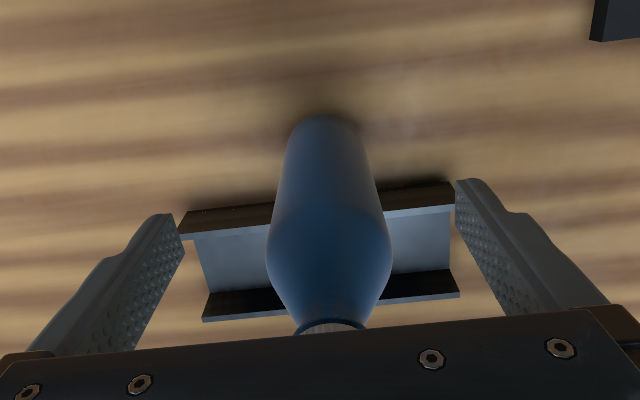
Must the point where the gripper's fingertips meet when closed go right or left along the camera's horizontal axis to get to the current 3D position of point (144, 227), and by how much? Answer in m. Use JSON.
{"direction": "left", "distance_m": 0.063}

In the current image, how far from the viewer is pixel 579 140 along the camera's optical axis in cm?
32.0

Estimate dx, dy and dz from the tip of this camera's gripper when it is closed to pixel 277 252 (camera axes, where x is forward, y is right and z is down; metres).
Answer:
(0.011, -0.016, 0.015)

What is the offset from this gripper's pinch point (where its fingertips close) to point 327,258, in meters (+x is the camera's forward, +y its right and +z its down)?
(-0.005, 0.005, 0.015)

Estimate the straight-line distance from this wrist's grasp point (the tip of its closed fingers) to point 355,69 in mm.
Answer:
168

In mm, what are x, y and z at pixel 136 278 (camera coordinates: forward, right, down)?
(130, -58, 25)

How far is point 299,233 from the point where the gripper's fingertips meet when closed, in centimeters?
1.1

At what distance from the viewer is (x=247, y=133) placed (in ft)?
1.041

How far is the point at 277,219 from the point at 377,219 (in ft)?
0.149

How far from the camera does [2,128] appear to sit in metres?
0.315

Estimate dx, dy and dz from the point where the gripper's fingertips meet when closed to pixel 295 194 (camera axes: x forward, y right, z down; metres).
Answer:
(0.031, -0.009, -0.010)

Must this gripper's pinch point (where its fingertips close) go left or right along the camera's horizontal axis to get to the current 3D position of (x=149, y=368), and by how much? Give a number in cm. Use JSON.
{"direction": "left", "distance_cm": 2.9}

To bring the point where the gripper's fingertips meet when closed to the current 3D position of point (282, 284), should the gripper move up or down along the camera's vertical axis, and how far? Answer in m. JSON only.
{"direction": "down", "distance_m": 0.027}

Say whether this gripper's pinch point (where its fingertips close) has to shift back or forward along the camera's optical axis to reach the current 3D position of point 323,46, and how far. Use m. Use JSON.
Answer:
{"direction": "forward", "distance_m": 0.124}

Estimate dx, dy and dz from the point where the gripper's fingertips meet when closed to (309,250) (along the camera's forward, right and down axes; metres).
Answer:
(-0.001, -0.002, 0.013)

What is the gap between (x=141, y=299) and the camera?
133mm

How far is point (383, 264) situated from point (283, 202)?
57 millimetres

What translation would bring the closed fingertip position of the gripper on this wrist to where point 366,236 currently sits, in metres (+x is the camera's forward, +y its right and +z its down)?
(0.007, 0.022, 0.008)

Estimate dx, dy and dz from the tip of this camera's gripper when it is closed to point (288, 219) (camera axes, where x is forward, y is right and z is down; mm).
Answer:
(14, -11, 1)

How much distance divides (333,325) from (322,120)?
0.184m
